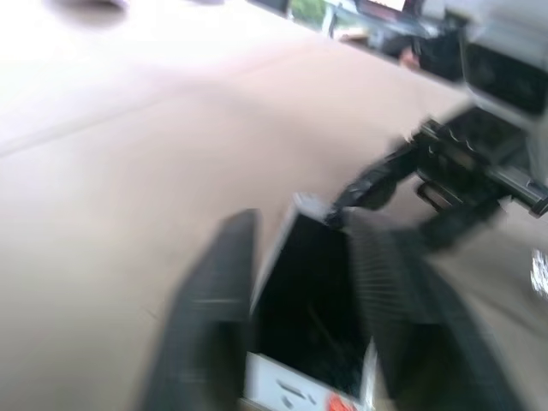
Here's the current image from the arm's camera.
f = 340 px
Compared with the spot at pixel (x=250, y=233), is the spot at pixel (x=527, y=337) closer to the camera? No
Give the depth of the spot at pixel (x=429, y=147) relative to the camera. 7.4 inches
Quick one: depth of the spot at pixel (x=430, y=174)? 7.6 inches
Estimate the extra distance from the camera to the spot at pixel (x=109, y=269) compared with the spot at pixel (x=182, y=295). 2.8 inches
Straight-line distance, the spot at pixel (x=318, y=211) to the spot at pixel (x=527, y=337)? 5.0 inches
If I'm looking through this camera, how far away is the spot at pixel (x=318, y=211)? 8.0 inches
